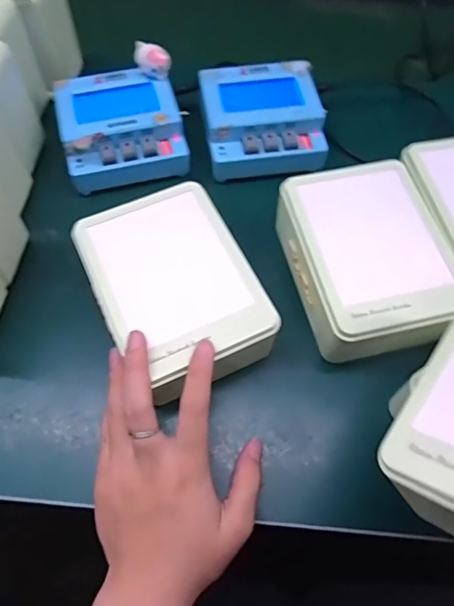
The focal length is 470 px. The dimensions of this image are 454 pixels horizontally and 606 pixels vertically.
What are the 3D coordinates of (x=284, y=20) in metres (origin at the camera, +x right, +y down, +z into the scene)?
(0.081, -0.399, 0.663)

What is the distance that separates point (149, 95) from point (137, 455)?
309 millimetres

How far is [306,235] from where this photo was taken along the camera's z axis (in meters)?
0.343

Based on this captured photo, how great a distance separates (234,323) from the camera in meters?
0.311

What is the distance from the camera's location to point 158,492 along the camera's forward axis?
0.904 feet

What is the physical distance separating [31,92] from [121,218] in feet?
0.642

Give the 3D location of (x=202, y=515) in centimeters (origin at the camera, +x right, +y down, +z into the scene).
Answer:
(-1.4, 12.5, 27.4)

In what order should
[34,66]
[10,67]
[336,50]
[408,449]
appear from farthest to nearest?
[336,50] → [34,66] → [10,67] → [408,449]

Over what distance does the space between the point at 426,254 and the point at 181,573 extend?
0.884ft

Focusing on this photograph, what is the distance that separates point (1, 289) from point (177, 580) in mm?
239

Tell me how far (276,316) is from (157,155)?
0.188 m

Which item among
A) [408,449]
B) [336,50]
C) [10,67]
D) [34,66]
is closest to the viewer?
[408,449]

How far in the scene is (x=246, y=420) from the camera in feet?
1.087

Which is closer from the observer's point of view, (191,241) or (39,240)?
(191,241)

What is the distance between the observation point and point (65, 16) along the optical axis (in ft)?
1.438

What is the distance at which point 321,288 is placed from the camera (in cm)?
32.5

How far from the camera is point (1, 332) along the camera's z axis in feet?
1.180

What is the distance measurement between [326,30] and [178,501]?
640 mm

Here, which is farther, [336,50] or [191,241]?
[336,50]

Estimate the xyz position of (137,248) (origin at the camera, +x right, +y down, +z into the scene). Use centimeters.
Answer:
(-6.4, -3.9, 33.8)

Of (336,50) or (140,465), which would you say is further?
(336,50)

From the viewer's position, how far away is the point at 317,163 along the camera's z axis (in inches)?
16.52

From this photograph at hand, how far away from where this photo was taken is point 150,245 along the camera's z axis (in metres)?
0.339
